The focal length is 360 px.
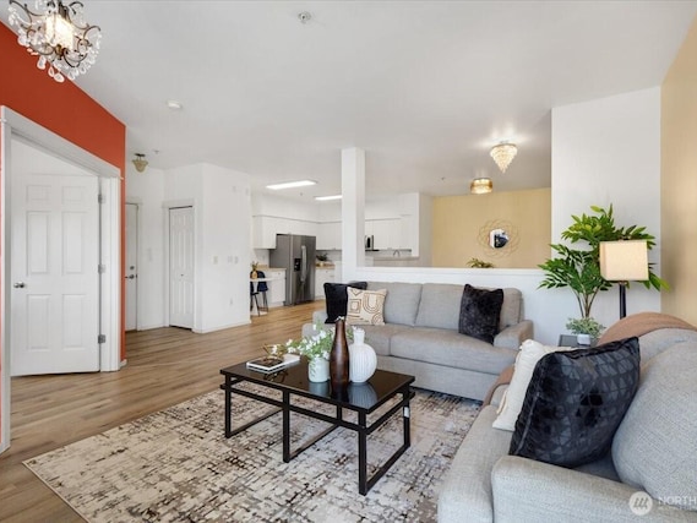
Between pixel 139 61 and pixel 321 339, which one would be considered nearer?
pixel 321 339

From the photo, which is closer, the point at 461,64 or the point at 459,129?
the point at 461,64

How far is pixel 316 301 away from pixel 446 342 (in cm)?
639

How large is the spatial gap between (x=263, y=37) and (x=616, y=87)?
2881 mm

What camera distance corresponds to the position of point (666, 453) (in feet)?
3.09

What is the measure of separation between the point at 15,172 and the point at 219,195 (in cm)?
253

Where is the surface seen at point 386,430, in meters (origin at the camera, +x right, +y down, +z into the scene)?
(0.26, 1.17, 2.48)

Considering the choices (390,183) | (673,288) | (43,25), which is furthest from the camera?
(390,183)

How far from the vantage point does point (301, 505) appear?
5.69ft

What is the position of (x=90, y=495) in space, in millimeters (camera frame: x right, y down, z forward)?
(-1300, 1178, 1837)

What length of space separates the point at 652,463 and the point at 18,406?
3994 mm

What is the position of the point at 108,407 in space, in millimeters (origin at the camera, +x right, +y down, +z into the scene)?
(-1894, 1151, 2878)

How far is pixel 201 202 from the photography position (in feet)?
18.0

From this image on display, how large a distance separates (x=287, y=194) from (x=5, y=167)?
596 centimetres

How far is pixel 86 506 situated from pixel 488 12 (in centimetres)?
337

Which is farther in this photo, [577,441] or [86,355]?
[86,355]

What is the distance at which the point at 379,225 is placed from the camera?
871 centimetres

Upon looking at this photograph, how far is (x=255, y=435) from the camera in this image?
2.42 meters

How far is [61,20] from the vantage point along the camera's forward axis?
1619 mm

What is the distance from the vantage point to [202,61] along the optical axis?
2662mm

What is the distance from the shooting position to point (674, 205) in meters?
2.58

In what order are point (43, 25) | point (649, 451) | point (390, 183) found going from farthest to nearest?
point (390, 183), point (43, 25), point (649, 451)

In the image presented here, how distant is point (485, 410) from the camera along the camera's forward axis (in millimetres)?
1731
